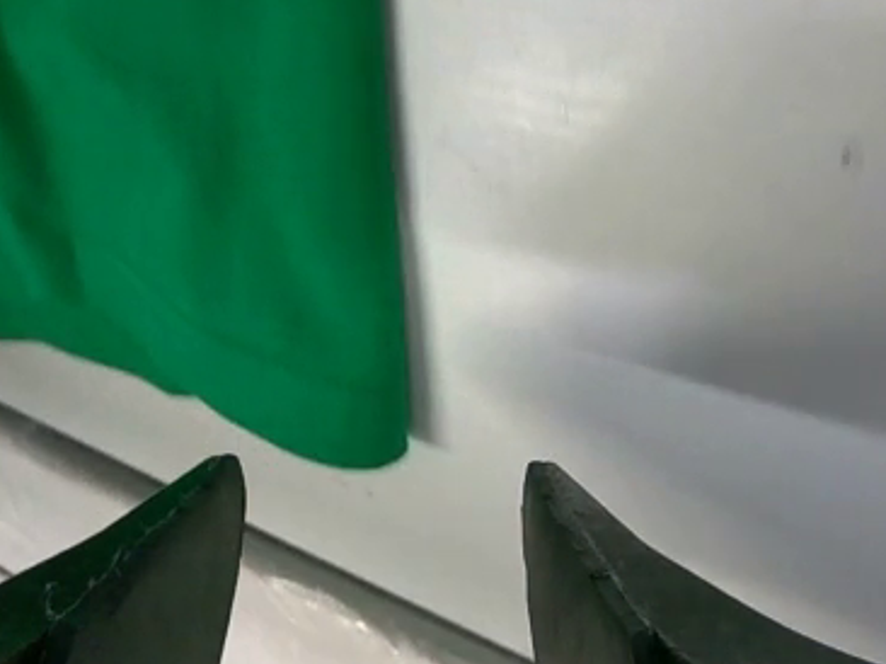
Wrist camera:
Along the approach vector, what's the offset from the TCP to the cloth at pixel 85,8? The approach-axis offset between the TCP and the cloth at pixel 85,8 is 0.080 meters.
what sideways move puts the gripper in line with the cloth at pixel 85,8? Seen from the wrist camera, the cloth at pixel 85,8 is offset from the fingertips by 0.056 meters to the left.
